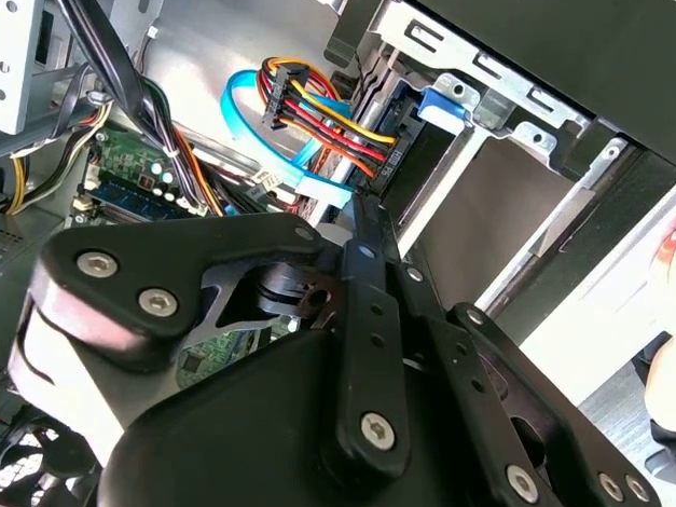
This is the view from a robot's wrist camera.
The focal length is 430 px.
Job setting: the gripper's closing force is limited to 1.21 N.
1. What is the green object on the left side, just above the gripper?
A circuit board
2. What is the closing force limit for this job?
The closing force limit is 1.21 N.
3. Need depth of the point @ (285, 94) from the camera.
157 millimetres
4. what depth is pixel (314, 129) at
159 millimetres
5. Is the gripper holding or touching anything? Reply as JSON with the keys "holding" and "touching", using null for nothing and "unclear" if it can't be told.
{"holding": "unclear", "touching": "unclear"}
6. How far into the scene is pixel (417, 455), counting from the camera?
72 millimetres
7. How far does the camera sit from pixel (416, 296)?
114 millimetres
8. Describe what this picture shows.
A black robotic gripper is seen up close over the open inside of a computer case, with coloured cables, a green circuit board and metal drive bays in view.
